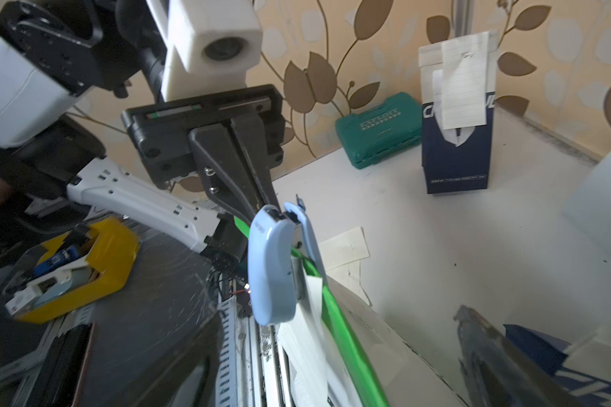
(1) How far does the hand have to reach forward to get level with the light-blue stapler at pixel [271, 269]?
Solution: Approx. 2.8 cm
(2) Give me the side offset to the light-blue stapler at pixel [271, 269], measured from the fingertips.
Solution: Left 3.4 cm
